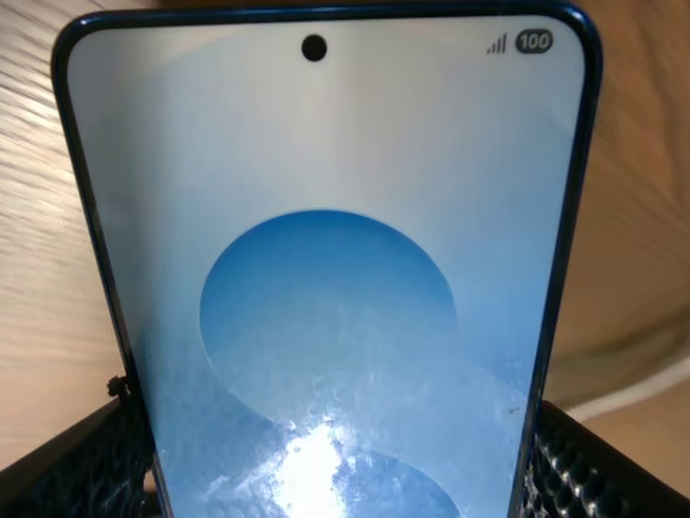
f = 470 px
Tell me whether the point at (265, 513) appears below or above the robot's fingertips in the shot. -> below
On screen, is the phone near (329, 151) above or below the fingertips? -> above
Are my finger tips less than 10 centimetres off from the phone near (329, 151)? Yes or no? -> yes
